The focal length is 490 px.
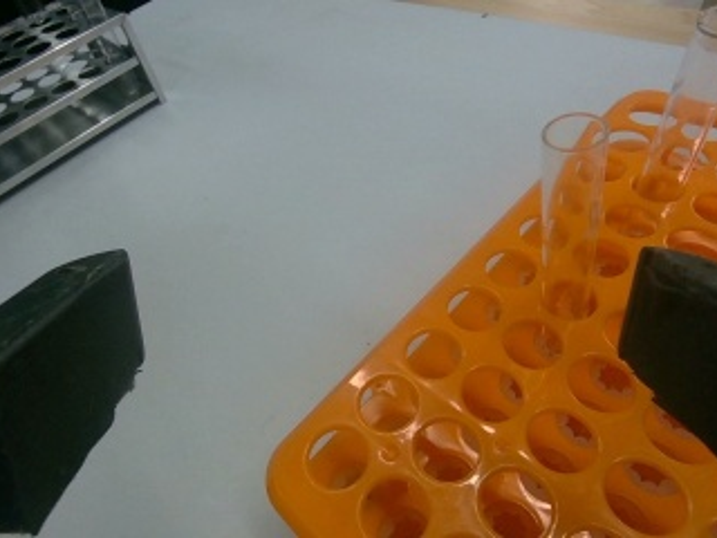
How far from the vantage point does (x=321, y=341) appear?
0.748 feet

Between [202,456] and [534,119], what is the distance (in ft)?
0.89

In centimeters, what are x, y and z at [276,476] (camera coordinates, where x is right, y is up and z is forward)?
(-2.4, -6.1, 14.1)

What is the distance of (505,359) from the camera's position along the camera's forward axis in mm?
154

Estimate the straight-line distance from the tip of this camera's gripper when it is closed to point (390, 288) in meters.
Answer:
0.13

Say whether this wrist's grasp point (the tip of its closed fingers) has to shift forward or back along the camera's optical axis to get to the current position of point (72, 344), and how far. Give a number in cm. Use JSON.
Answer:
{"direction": "back", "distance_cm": 4.7}

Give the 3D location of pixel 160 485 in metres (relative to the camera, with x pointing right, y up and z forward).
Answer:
(-0.081, -0.088, 0.194)

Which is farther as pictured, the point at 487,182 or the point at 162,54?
the point at 162,54

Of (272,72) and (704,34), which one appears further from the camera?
(272,72)

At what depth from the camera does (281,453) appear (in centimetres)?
14.6

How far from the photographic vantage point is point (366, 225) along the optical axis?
0.27 m

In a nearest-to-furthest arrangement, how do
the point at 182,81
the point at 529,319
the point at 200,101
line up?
the point at 529,319
the point at 200,101
the point at 182,81

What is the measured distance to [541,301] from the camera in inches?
6.53

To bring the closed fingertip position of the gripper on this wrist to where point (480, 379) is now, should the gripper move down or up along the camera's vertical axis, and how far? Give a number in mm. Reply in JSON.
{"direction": "down", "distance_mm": 26}

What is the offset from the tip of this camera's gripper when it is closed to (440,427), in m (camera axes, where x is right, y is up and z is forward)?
(0.019, -0.038, 0.033)

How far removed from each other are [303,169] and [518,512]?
9.47 inches

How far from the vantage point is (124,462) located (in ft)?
0.67

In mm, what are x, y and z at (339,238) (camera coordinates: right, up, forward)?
(-11, 17, 269)

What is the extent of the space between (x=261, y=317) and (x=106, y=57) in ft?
0.90

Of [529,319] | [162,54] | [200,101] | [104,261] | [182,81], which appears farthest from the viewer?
[162,54]

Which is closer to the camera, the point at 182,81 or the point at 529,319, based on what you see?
the point at 529,319

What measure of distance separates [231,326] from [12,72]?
24.3 centimetres

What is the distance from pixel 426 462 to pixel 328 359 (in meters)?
0.09

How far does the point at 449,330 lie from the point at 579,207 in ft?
0.19

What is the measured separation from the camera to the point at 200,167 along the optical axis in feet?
1.10

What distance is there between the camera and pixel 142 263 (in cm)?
28.1

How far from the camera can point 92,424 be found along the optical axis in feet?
0.22
